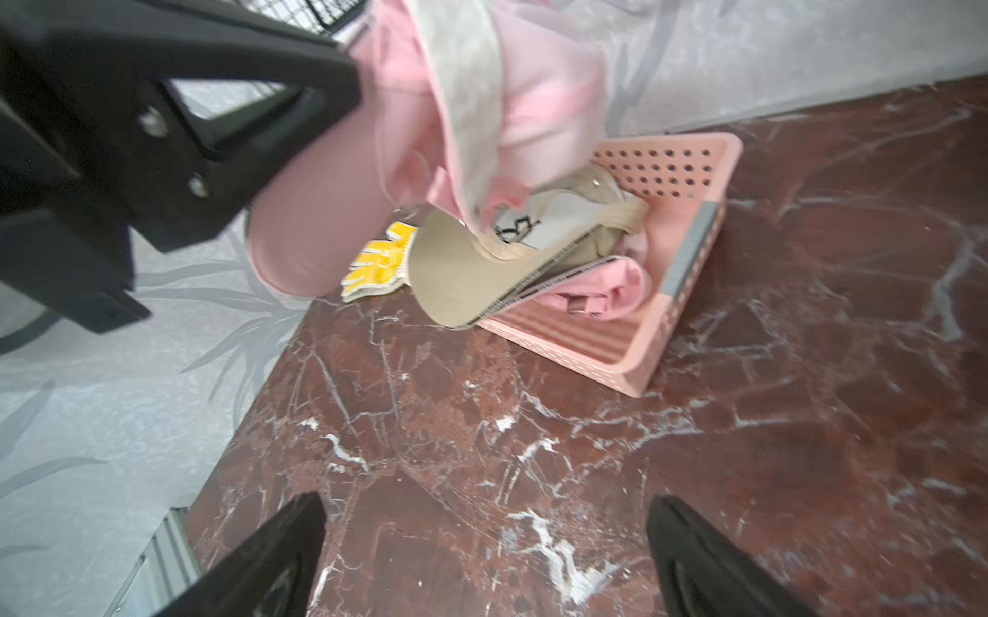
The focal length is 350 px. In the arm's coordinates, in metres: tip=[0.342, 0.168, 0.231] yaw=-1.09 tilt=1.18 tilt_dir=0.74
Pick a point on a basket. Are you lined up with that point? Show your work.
Basket: at (677, 170)
Going straight down, the gripper lands at: (648, 558)
Error right in the picture ≈ 0.111 m
Error up in the picture ≈ 0.279 m
Picture right, in the arm's axes = (cos(yaw), sin(yaw)) = (cos(-1.09), sin(-1.09)) = (0.462, -0.887)
Picture up, in the arm's axes = (-sin(yaw), cos(yaw)) = (0.887, 0.462)
Move = error right × picture right + error up × picture up = 0.111 × (0.462, -0.887) + 0.279 × (0.887, 0.462) = (0.299, 0.030) m
New position = tip + move = (0.342, 0.168) + (0.299, 0.030) = (0.641, 0.198) m
Distance to move = √(0.299² + 0.030²) = 0.301 m
Lined up (within 0.02 m)? 0.301 ≥ 0.02, so no
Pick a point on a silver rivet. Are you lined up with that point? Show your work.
Silver rivet: at (152, 123)
Going straight down, the gripper lands at: (648, 558)
Error right in the picture ≈ -0.049 m
Error up in the picture ≈ 0.081 m
Picture right, in the arm's axes = (cos(yaw), sin(yaw)) = (cos(-1.09), sin(-1.09)) = (0.462, -0.887)
Picture up, in the arm's axes = (-sin(yaw), cos(yaw)) = (0.887, 0.462)
Move = error right × picture right + error up × picture up = -0.049 × (0.462, -0.887) + 0.081 × (0.887, 0.462) = (0.049, 0.081) m
New position = tip + move = (0.342, 0.168) + (0.049, 0.081) = (0.391, 0.249) m
Distance to move = √(0.049² + 0.081²) = 0.095 m
Lined up (within 0.02 m)? 0.095 ≥ 0.02, so no
